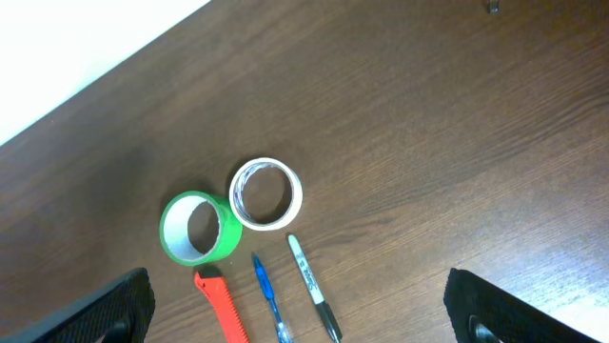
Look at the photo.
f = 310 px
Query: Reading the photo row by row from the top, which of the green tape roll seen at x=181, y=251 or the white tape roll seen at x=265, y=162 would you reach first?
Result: The white tape roll.
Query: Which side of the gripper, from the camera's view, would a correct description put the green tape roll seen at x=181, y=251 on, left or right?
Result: Left.
